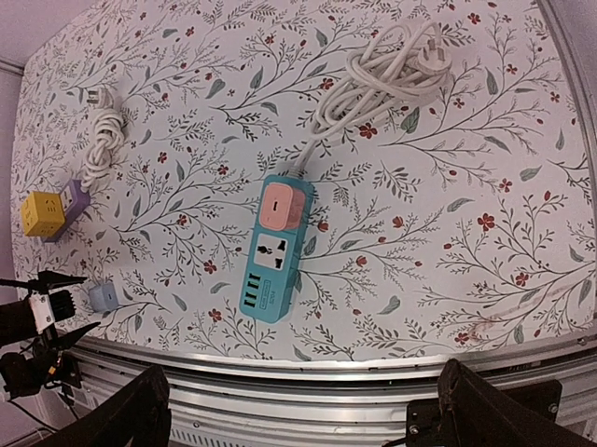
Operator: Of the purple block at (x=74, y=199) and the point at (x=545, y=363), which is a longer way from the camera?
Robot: The purple block at (x=74, y=199).
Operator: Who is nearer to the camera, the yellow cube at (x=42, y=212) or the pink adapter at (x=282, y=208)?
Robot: The pink adapter.
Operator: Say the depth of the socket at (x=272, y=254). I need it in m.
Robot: 0.333 m.
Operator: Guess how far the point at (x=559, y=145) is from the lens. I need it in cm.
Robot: 27.0 cm.
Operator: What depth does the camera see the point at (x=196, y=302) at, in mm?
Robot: 396 mm.
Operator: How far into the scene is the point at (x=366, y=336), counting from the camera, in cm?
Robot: 33.4 cm.
